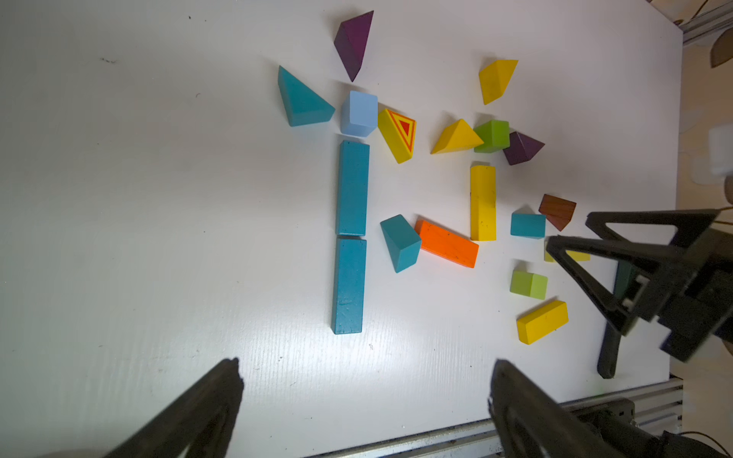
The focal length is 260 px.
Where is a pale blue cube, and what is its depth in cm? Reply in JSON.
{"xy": [359, 113], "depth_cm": 24.7}
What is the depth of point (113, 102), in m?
0.201
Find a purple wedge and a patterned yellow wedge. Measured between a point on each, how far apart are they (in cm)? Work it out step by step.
Purple wedge: pixel (354, 42), depth ~ 24.6 cm
Patterned yellow wedge: pixel (397, 134), depth ~ 26.6 cm
Offset in the image plane ~ 8.8 cm
Depth offset = 26.6 - 24.6 = 2.0 cm
Straight-line distance = sqrt(offset in the image plane**2 + depth offset**2) = sqrt(8.8**2 + 2.0**2) = 9.0 cm
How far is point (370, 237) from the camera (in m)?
0.282
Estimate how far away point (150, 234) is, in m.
0.210
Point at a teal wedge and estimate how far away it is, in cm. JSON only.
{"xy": [302, 100], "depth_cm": 22.7}
